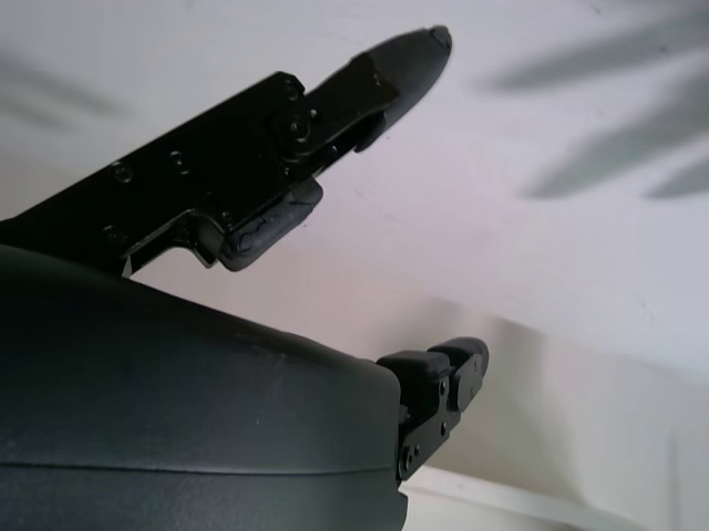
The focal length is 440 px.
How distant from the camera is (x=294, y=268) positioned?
25.51 inches

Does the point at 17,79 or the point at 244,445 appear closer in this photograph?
the point at 244,445

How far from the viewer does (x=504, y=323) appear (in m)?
0.653

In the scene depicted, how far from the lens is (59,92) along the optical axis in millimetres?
423

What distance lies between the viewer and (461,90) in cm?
30.0

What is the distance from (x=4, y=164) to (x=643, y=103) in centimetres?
67.7

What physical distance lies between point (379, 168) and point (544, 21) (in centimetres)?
18.8

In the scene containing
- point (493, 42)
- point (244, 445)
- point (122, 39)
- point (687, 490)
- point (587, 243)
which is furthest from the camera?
point (687, 490)

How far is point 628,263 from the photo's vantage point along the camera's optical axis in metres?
0.429

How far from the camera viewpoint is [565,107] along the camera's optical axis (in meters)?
0.290

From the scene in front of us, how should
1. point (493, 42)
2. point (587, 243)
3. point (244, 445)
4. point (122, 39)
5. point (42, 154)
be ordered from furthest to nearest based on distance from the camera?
point (42, 154) > point (587, 243) > point (122, 39) > point (493, 42) > point (244, 445)

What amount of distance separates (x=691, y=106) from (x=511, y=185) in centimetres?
13.3

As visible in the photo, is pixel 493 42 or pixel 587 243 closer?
pixel 493 42

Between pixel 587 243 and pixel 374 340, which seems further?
pixel 374 340

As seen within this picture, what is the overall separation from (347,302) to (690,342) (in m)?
0.471

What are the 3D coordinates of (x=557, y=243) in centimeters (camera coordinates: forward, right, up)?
(43.0, 19.2, 2.2)

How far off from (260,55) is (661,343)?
1.974ft

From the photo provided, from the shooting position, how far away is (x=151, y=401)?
0.054 meters

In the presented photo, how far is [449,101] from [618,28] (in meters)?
0.109

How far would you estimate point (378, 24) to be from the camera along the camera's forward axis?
0.893 ft

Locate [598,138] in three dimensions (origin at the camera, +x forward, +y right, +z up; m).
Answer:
(0.305, 0.166, 0.090)

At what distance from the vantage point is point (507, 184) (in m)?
0.369

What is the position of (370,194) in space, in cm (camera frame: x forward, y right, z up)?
(44.3, 0.7, 7.4)
